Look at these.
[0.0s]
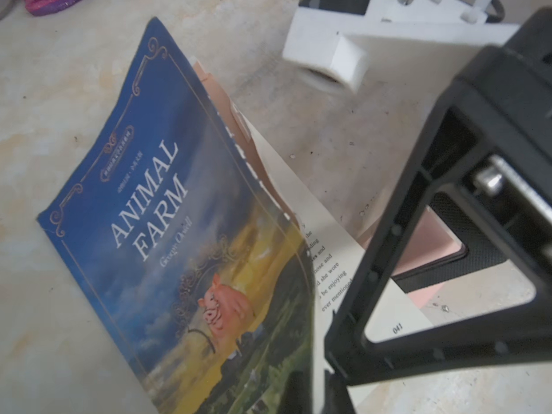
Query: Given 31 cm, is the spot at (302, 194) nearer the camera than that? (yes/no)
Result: Yes.
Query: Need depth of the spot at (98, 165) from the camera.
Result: Approx. 18.0 cm.
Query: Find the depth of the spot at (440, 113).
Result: Approx. 5.9 cm.
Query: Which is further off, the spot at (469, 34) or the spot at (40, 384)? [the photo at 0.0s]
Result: The spot at (40, 384).
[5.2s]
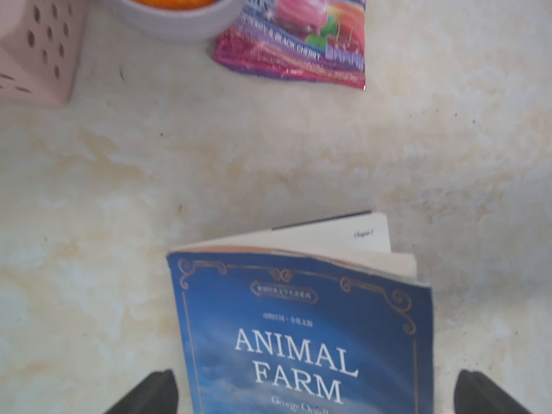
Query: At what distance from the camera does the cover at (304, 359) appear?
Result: Approx. 14.7 cm.
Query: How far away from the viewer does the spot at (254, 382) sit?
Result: Approx. 16.6 cm.
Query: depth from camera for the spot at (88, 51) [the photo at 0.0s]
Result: Approx. 24.3 cm.
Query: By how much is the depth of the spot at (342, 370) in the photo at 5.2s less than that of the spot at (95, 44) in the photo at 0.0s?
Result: 10.3 cm.
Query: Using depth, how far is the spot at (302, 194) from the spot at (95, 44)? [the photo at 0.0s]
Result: Approx. 19.9 cm.
